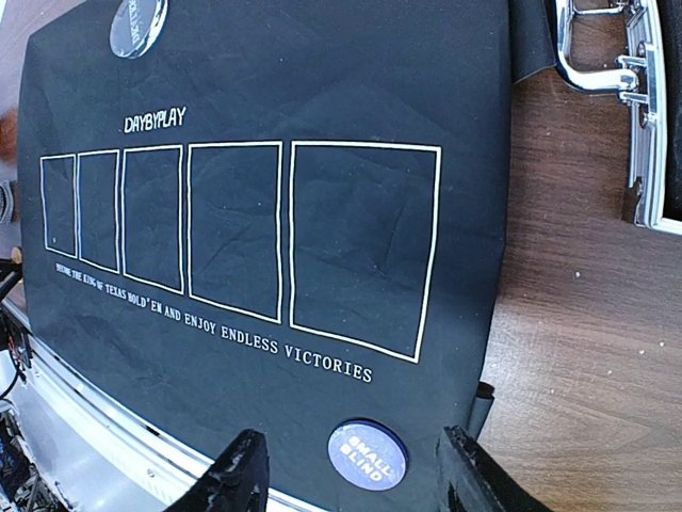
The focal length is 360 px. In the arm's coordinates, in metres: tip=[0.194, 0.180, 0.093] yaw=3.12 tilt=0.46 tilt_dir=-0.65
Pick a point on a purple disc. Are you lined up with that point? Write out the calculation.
Purple disc: at (368, 453)
Where the gripper would land: (410, 350)
Gap right in the picture ≈ -0.020 m
Gap up in the picture ≈ -0.066 m
Picture right, in the arm's axes = (cos(yaw), sin(yaw)) = (cos(3.12), sin(3.12)) = (-1.000, 0.022)
Picture up, in the arm's axes = (-sin(yaw), cos(yaw)) = (-0.022, -1.000)
Move = gap right · picture right + gap up · picture up = -0.020 · (-1.000, 0.022) + (-0.066) · (-0.022, -1.000) = (0.021, 0.066) m
Goal = tip + move = (0.194, 0.180) + (0.021, 0.066) = (0.215, 0.246) m
Length of the move = √(0.021² + 0.066²) = 0.069 m
Lined up (within 0.02 m)? 0.069 ≥ 0.02, so no
